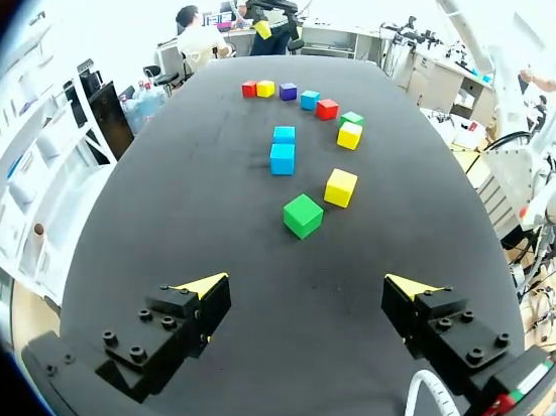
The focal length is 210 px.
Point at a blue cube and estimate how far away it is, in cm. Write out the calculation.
Position in the image: (283, 154)
Edges: (282, 144), (282, 174)
Apparent size = 174 − 144 = 30 px
Physical size ≈ 4.1 cm
Distance from the camera = focal length × physical size ÷ apparent size = 210 × 4.1 ÷ 30 = 28.7 cm
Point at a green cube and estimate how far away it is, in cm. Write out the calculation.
Position in the image: (303, 215)
Edges: (290, 227), (315, 203)
Apparent size = √((315 − 290)² + (227 − 203)²) = 35 px
Physical size ≈ 3.7 cm
Distance from the camera = focal length × physical size ÷ apparent size = 210 × 3.7 ÷ 35 = 22.2 cm
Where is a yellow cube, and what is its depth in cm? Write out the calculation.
Position in the image: (341, 182)
Edges: (334, 204), (345, 173)
Apparent size = √((345 − 334)² + (204 − 173)²) = 33 px
Physical size ≈ 4.0 cm
Distance from the camera = focal length × physical size ÷ apparent size = 210 × 4.0 ÷ 33 = 25.5 cm
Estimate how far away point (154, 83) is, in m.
1.660
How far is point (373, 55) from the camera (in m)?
2.295
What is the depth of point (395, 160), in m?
0.327
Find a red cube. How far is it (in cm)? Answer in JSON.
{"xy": [328, 107], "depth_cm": 36.4}
